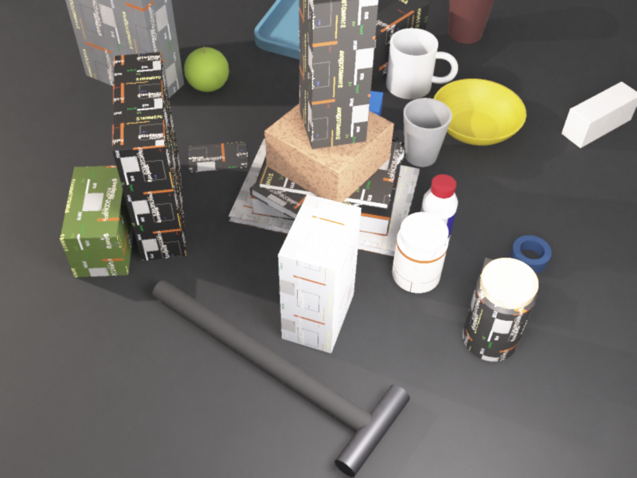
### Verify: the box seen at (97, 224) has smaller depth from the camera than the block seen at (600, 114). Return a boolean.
true

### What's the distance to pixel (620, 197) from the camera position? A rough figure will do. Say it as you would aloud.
forty-two inches

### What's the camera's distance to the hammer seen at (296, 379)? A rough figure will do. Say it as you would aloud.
thirty-four inches

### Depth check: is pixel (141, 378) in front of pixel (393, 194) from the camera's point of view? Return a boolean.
true

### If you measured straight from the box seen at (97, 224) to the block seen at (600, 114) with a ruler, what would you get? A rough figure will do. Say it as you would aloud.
twenty-nine inches

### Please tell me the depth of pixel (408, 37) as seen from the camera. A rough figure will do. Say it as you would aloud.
forty-seven inches

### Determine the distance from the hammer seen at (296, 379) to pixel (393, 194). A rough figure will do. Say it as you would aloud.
twelve inches

